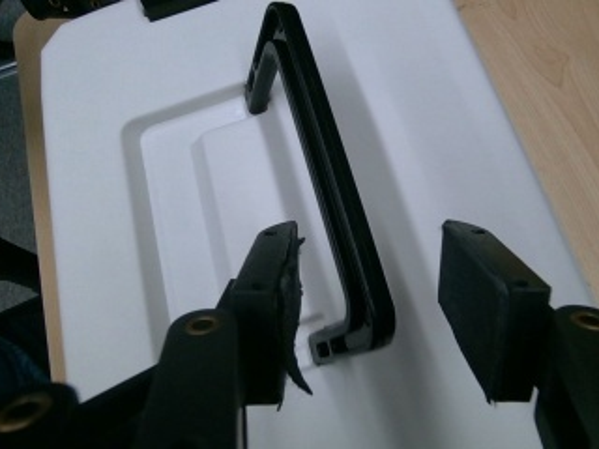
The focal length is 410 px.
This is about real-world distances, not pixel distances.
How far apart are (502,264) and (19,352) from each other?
1.467 ft

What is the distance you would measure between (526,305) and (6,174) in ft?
4.69

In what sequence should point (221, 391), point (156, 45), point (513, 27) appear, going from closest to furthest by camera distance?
point (221, 391) → point (156, 45) → point (513, 27)

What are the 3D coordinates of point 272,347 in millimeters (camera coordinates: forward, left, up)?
(74, 5, -22)

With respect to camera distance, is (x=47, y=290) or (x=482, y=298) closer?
(x=482, y=298)

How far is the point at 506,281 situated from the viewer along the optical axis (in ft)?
0.23

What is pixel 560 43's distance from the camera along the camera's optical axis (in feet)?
0.94

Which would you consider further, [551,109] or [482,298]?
[551,109]

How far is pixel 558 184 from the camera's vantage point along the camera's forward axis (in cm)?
26.4

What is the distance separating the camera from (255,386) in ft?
0.25

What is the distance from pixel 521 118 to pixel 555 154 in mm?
35

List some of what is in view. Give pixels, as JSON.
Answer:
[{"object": "handle", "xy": [330, 176]}]

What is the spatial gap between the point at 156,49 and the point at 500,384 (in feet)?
0.79

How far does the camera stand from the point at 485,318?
0.242 feet

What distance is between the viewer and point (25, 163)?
120.1cm

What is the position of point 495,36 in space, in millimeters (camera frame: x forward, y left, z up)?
(300, -151, 146)

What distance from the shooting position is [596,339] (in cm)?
5.9

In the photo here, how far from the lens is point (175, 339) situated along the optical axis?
66mm
